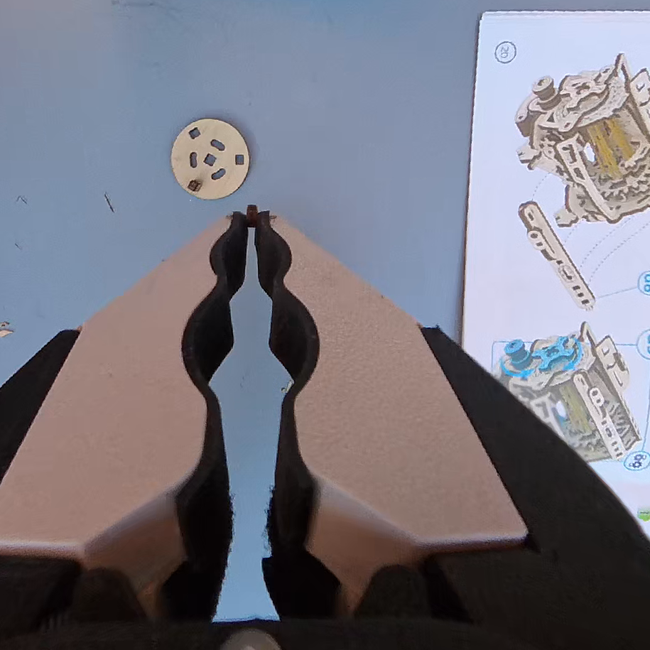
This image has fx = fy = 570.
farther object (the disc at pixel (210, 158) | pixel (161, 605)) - pixel (161, 605)
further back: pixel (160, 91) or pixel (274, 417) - pixel (274, 417)
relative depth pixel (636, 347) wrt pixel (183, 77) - 2.8 cm
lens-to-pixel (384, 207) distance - 19.1 cm
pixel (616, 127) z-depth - 18.8 cm
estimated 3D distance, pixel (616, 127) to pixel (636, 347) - 7.2 cm
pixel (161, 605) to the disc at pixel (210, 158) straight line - 16.6 cm
